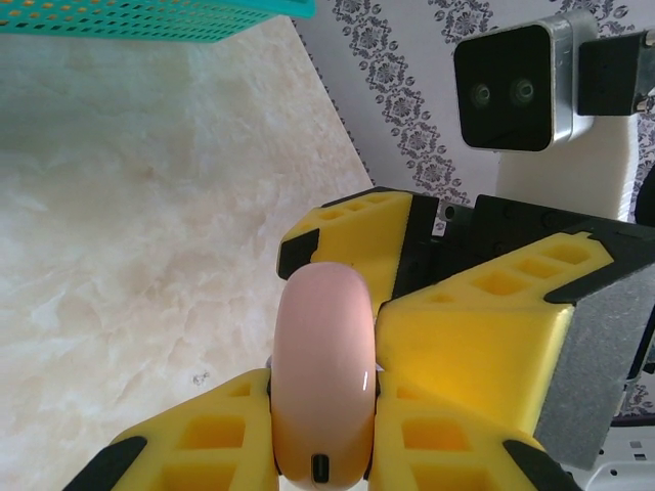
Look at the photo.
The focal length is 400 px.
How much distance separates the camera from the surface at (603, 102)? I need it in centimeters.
The surface at (603, 102) sits about 12.6 cm away.
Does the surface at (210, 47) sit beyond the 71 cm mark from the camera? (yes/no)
No
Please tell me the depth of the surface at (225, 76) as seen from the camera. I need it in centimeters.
The surface at (225, 76) sits about 41.4 cm away.
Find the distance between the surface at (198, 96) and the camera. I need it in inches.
Approximately 14.5 in.
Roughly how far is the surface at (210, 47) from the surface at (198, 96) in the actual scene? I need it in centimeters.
Looks like 7.7 cm.
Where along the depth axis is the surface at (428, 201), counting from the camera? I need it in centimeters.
About 17.3 cm.
